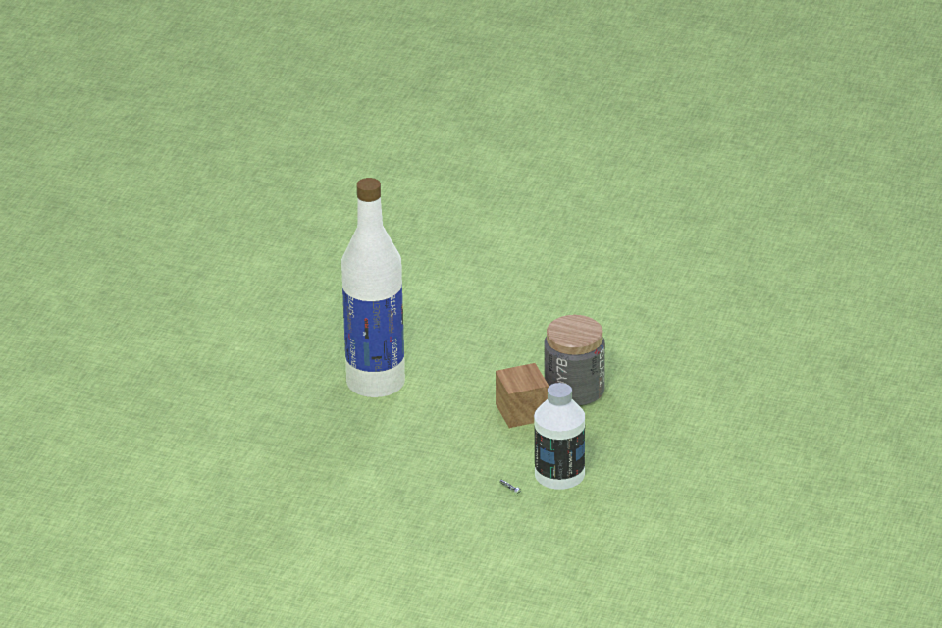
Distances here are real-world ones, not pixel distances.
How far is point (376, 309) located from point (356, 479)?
0.729 feet

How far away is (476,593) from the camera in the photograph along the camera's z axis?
4118 mm

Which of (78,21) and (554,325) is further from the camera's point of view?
(78,21)

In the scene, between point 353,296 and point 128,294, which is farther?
point 128,294

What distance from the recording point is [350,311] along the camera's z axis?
438.4 centimetres

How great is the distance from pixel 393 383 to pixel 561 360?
226 mm

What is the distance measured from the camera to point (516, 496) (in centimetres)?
427.2

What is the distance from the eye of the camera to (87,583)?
414.4 centimetres

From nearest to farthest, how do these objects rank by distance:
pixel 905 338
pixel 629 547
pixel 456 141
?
pixel 629 547, pixel 905 338, pixel 456 141

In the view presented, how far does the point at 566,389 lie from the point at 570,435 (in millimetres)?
57

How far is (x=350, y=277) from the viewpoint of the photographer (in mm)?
4352

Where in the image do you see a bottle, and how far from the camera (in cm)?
(373, 301), 436.2 cm

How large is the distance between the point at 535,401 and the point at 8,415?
0.676m

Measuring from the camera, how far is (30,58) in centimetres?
516.6

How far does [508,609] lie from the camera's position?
409.2cm

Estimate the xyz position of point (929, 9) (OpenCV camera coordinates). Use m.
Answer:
(0.696, -0.462, 5.247)

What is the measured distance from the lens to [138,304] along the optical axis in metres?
4.627

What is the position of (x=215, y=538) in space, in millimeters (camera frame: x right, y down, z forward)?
(-311, 273, 4212)
